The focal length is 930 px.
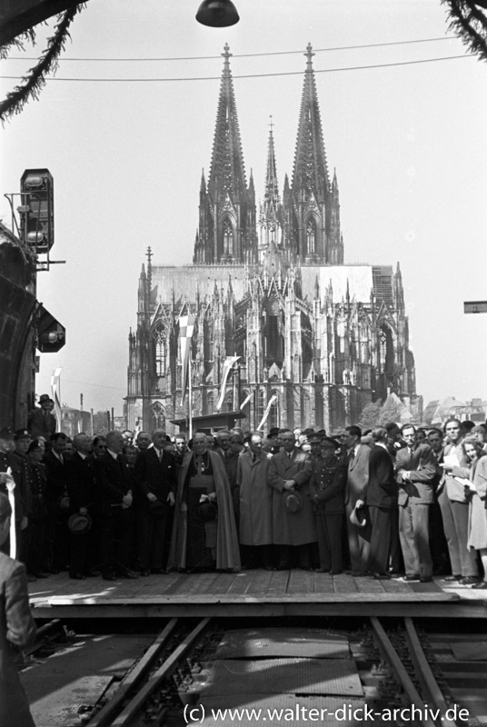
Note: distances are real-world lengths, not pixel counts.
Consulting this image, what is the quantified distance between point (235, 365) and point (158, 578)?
2604 inches

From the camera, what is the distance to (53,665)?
7551 mm

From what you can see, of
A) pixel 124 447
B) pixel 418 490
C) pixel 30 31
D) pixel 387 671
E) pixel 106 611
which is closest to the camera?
pixel 30 31

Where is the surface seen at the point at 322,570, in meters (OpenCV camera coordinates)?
(0.97, 2.56, 11.55)

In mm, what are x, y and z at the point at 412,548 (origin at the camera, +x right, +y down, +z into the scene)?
(1935, 2122, 10711)

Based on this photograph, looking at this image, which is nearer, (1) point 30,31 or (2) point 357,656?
(1) point 30,31

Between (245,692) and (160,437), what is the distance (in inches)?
232

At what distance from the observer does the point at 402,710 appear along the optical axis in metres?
5.64

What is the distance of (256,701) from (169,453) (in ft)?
19.7

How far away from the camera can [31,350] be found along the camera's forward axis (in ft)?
52.5

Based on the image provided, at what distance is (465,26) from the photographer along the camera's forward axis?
390 cm

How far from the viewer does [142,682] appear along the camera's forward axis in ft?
21.9

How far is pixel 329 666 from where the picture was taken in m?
7.12

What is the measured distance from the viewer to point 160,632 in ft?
28.6

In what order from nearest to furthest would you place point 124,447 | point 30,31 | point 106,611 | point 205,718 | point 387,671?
point 30,31 < point 205,718 < point 387,671 < point 106,611 < point 124,447

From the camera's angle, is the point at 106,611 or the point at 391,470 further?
the point at 391,470

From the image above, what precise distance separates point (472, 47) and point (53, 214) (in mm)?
14890

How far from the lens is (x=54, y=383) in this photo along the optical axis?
83.9 feet

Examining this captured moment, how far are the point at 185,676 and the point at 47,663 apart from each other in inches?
55.7

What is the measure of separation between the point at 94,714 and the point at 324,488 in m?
6.07

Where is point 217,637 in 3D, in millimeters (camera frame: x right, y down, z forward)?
(-238, 2523, 8594)

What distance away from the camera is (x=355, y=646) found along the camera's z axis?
8070 mm

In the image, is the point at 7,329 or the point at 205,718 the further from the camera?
the point at 7,329
